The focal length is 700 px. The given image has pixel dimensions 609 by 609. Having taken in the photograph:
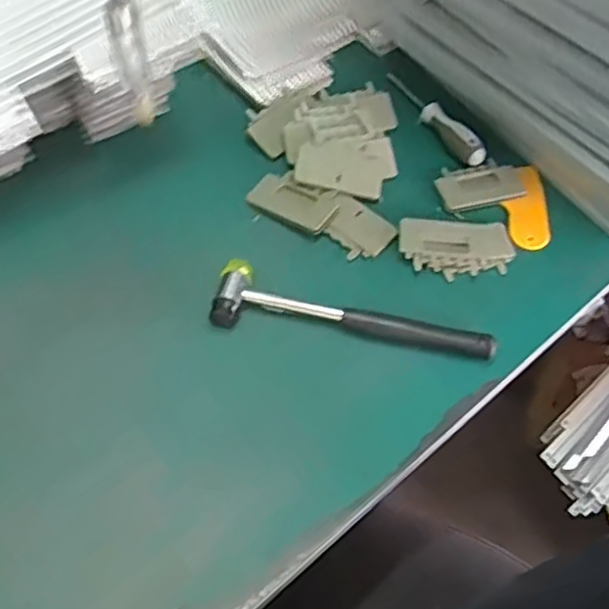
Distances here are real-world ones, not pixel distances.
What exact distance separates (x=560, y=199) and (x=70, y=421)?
0.539m

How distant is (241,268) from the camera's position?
0.621 m

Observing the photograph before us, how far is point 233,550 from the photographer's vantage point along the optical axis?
70.8 cm

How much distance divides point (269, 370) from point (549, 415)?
66.7 cm

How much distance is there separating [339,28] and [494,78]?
23.3cm

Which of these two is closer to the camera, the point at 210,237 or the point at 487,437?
the point at 210,237

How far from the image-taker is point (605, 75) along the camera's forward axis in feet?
1.842

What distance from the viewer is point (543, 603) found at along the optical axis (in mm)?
314

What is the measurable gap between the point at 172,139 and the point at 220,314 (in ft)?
0.743

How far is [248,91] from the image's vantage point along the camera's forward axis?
74.7 centimetres

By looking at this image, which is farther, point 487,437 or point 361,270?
point 487,437

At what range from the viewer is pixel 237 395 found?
0.699 meters

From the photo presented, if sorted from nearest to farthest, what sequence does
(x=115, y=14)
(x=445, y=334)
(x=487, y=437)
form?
(x=115, y=14)
(x=445, y=334)
(x=487, y=437)

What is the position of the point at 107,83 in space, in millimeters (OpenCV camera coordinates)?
(-159, -179, 581)

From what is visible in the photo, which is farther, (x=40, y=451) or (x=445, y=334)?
(x=40, y=451)

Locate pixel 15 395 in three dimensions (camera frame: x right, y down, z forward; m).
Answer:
(-0.280, 0.088, 0.698)

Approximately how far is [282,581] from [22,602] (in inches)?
12.36

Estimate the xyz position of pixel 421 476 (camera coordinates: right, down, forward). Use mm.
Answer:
(220, 323, 1300)

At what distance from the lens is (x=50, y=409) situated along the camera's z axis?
27.76 inches

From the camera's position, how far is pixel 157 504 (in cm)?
71.2

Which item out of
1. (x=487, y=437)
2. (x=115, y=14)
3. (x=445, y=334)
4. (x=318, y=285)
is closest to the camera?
(x=115, y=14)

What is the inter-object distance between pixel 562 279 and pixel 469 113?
0.229 metres

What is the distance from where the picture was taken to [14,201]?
0.695 m
